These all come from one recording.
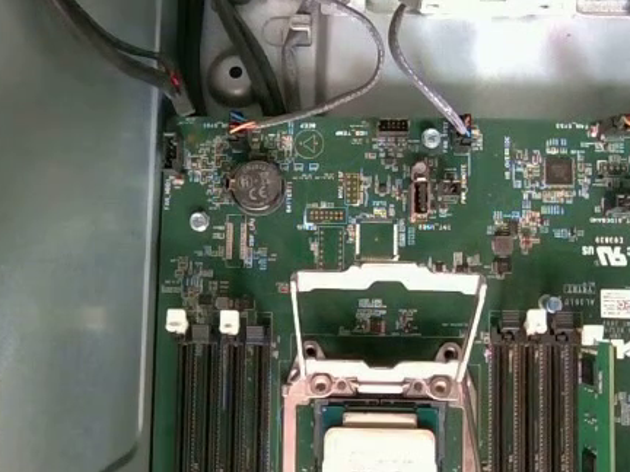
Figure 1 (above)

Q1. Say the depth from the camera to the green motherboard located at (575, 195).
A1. around 23.0cm

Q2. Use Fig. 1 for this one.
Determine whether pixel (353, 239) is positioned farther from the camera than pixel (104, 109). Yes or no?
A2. yes

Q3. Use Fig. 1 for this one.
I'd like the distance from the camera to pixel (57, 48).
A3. around 16.6cm

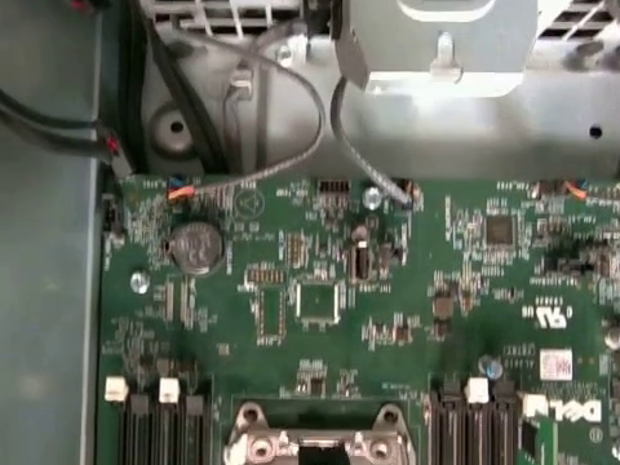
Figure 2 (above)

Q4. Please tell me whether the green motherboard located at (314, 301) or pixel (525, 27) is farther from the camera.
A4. the green motherboard located at (314, 301)

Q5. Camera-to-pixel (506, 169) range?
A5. around 22.9cm

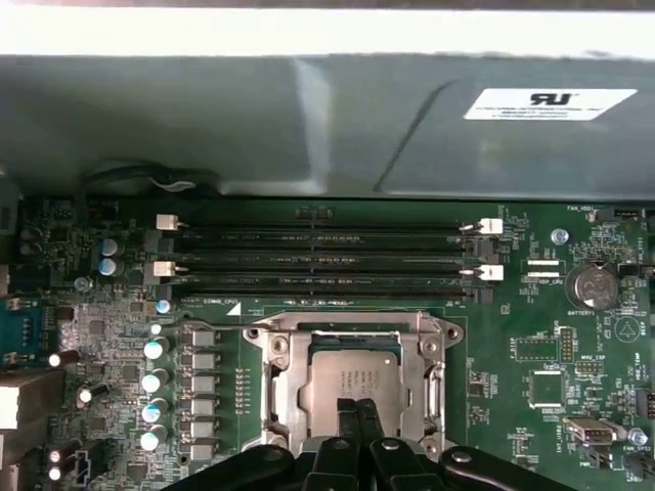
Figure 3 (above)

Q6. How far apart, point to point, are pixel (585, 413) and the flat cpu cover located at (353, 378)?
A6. around 11.2cm

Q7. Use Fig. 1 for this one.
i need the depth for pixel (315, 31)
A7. around 26.3cm

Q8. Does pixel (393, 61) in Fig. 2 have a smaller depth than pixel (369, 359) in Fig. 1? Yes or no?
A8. yes

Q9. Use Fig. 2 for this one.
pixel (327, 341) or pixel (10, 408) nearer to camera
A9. pixel (10, 408)

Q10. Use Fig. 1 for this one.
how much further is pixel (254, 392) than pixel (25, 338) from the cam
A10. around 7.8cm

